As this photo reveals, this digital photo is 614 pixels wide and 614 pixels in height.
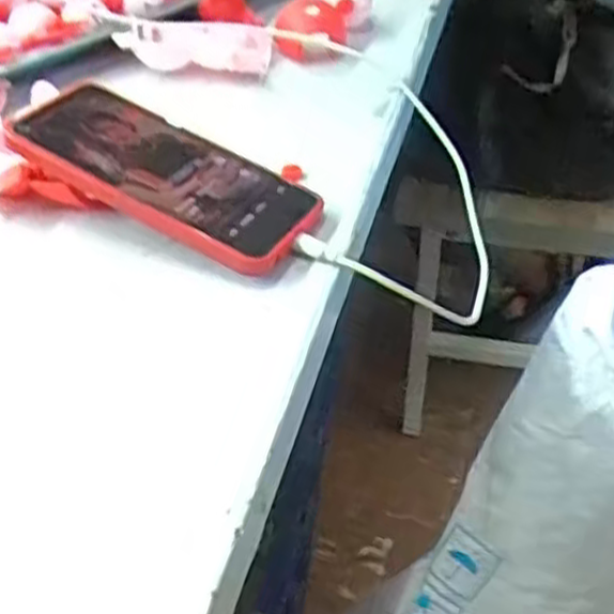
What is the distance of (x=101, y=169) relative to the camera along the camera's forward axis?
441mm

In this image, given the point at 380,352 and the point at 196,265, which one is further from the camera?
the point at 380,352

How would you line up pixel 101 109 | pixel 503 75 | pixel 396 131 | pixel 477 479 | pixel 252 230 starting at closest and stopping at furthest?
pixel 252 230, pixel 101 109, pixel 396 131, pixel 477 479, pixel 503 75

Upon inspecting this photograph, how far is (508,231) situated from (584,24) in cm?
23.3

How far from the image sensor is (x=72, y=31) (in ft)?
1.890

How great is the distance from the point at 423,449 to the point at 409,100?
78.1 centimetres

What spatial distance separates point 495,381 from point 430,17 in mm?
598

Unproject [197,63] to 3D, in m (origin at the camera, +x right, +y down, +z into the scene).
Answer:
(-0.075, -0.166, 0.579)

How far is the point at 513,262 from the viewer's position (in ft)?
3.554

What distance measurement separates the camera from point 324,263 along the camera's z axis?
432 mm

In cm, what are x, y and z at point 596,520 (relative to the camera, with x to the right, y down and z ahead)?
(20.0, 14.7, 57.3)

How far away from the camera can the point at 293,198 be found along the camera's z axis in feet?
1.482

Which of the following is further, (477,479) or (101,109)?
(477,479)

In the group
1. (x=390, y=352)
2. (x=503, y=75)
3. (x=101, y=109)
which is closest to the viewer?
(x=101, y=109)

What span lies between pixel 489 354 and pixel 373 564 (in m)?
0.320

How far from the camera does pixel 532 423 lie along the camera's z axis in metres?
0.567

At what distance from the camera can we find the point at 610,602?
0.582 metres

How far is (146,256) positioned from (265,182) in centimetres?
7.6

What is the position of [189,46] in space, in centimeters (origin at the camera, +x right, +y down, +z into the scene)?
(-8.0, -17.9, 58.2)

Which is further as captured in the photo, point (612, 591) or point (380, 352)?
point (380, 352)

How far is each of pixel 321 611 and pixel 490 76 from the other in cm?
69.0

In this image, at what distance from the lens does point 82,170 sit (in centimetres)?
43.6

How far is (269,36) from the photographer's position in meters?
0.594
